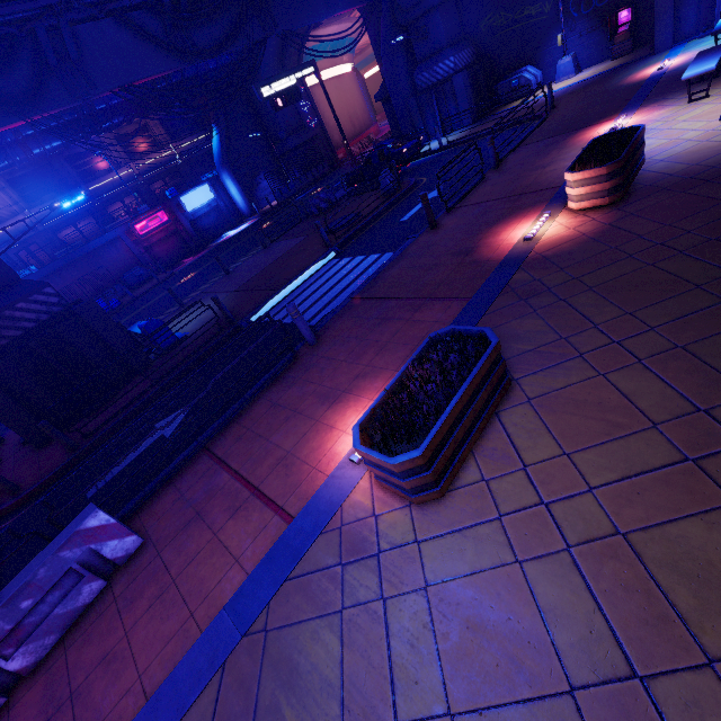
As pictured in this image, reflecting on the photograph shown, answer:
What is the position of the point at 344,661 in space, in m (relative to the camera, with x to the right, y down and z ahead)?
(-0.15, 2.70, 3.23)

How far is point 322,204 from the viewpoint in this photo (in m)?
21.1

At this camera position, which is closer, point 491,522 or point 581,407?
point 491,522

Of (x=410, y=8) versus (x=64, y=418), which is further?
(x=410, y=8)

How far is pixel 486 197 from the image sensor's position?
11016mm

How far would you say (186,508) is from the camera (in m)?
5.80

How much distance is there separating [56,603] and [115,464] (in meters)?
1.94

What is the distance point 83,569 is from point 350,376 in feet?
15.9

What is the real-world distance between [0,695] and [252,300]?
35.9ft

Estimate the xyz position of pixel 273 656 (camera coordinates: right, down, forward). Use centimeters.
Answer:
(-85, 289, 352)

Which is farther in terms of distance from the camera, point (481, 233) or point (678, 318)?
point (481, 233)

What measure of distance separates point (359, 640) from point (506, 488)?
2.03 m

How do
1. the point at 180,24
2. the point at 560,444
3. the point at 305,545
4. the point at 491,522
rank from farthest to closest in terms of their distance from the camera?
the point at 180,24 > the point at 305,545 > the point at 560,444 > the point at 491,522

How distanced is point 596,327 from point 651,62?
17948 millimetres

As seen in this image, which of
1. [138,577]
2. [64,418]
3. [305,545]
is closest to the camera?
[305,545]

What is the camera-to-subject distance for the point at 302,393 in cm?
695

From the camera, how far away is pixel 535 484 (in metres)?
3.71

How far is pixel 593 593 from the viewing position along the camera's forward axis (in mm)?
2859

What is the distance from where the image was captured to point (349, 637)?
11.0 ft

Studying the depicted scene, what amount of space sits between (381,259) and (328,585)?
30.9ft

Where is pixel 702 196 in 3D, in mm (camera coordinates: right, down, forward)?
(5968, -2861, 6293)

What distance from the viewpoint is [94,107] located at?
25031mm

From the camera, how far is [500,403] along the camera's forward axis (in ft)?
15.4
